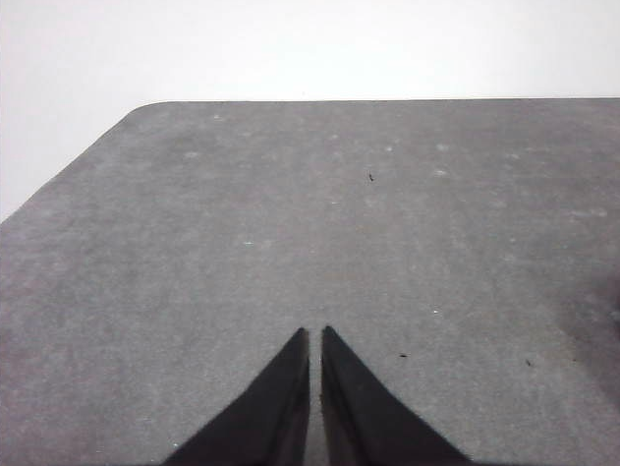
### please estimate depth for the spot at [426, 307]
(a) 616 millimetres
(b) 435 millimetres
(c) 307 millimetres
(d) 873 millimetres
c

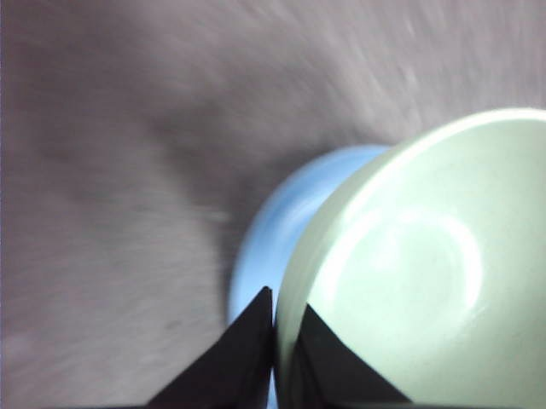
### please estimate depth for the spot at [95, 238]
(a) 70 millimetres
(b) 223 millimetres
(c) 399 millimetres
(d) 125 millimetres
b

